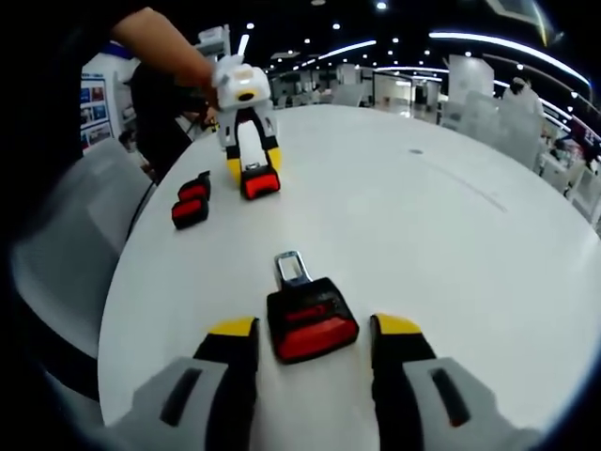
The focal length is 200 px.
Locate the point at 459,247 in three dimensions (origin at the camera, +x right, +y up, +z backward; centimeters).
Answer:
(16.8, -1.9, -17.0)

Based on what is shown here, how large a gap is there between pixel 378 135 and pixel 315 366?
0.58m

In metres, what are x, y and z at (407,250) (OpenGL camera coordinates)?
(0.098, -0.020, -0.176)

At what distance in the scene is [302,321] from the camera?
0.328 feet

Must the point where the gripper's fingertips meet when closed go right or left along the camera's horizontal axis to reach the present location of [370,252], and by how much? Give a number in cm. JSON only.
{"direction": "right", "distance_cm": 5.6}

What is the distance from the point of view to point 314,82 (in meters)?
4.76

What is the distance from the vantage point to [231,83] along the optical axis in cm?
19.4

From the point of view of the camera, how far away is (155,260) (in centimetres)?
18.8

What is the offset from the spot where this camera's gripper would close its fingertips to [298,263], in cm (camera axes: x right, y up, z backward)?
(-1.1, 3.4, -3.9)

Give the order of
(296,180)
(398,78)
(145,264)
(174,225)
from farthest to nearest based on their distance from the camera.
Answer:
(398,78)
(296,180)
(174,225)
(145,264)

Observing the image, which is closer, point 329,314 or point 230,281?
point 329,314

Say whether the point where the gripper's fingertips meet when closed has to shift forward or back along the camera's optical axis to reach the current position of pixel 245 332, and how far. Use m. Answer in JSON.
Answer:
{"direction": "back", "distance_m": 0.035}

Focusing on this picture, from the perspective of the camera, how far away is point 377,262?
169mm

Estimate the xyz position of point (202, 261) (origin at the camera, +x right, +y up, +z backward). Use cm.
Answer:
(-10.8, -3.2, -18.4)

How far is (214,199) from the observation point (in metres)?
0.28

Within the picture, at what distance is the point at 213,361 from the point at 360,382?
88mm

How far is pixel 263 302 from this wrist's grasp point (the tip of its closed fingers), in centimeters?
4.4

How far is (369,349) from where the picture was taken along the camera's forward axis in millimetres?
111

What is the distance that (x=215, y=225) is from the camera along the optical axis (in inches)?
9.06

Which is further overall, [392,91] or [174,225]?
[392,91]

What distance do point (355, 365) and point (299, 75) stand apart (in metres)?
6.61

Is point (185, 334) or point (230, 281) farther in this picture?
point (230, 281)

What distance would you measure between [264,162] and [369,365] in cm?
39.0

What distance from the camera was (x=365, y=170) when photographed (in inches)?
12.58

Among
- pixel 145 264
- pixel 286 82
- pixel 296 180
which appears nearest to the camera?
pixel 145 264

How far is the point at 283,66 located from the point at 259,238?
662.0 centimetres

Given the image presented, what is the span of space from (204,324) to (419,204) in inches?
10.91
